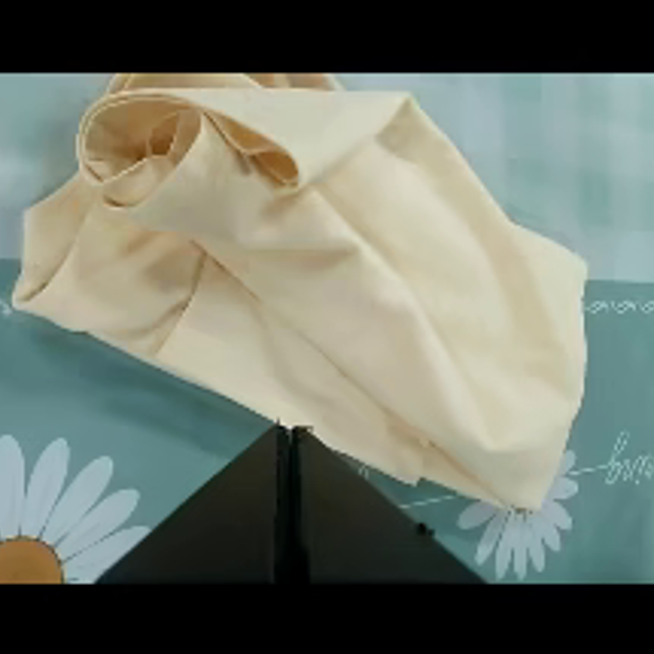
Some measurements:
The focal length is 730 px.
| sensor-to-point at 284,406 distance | 0.360 m |
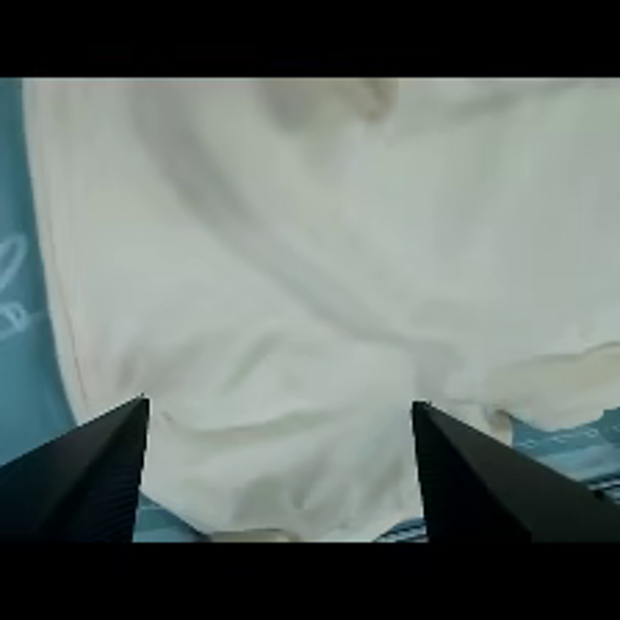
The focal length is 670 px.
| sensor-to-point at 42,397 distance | 0.229 m |
